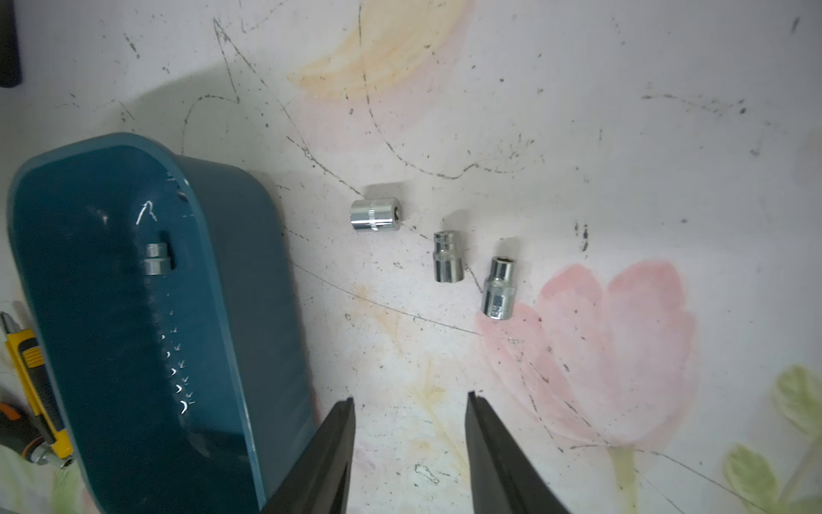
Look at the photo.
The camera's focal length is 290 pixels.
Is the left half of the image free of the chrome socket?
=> No.
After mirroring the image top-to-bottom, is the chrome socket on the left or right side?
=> Left.
